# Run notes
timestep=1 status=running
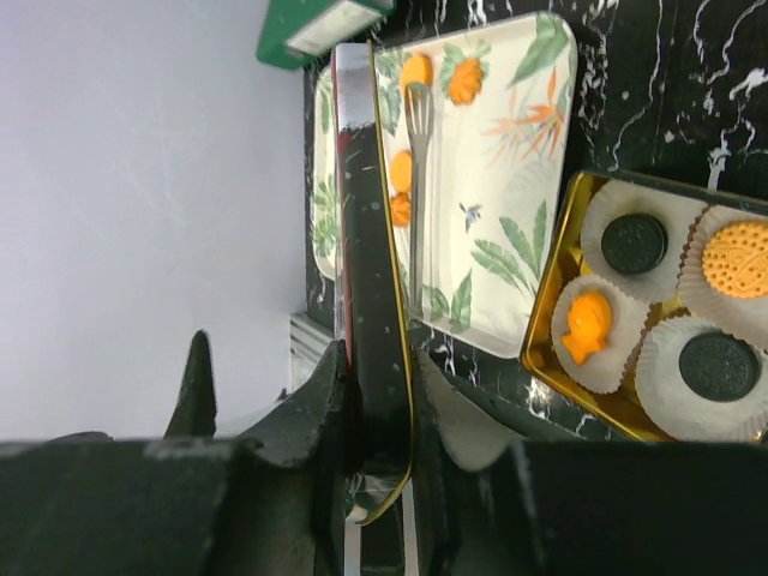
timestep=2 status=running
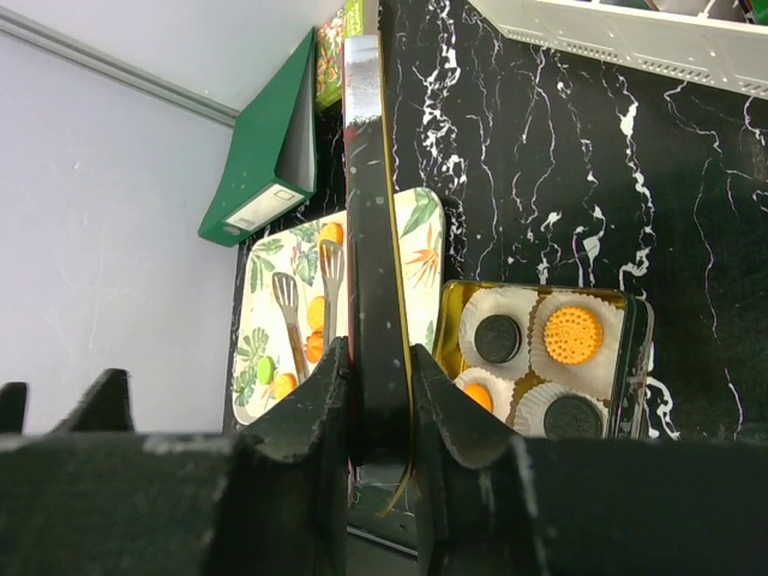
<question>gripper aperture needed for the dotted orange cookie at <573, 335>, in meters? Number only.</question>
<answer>0.047</answer>
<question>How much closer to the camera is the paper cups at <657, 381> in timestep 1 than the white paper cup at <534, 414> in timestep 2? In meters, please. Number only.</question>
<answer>0.052</answer>
